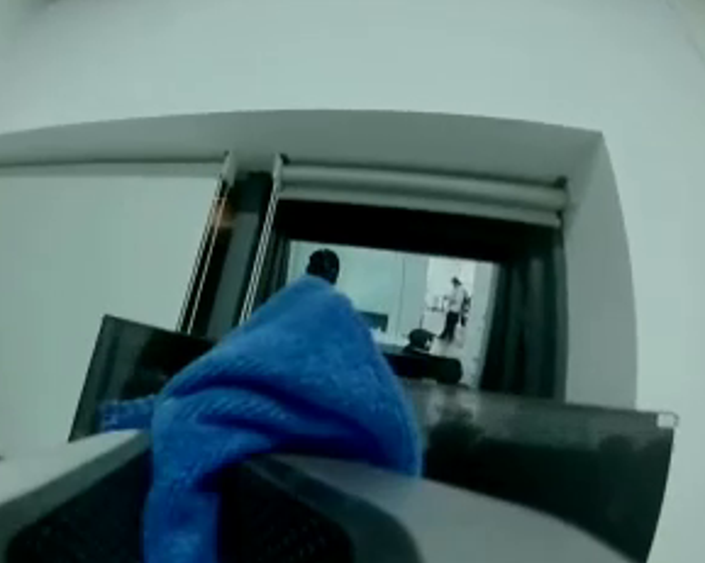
(1) Measure the spot at pixel (91, 184) to the spot at pixel (32, 208), straight line. I need it in inches. Return JSON.
Solution: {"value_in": 9.6}
(2) Which one is less deep in the scene, the spot at pixel (32, 208) or the spot at pixel (50, 330)? Return JSON.
Solution: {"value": "spot at pixel (50, 330)"}
(3) If you stretched a string from the spot at pixel (50, 330) straight to the spot at pixel (69, 347), how long would it be, in inches? Return JSON.
Solution: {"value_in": 3.6}
(4) Depth to the spot at pixel (45, 313), please. I need it in inches. Return JSON.
Solution: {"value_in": 29.6}
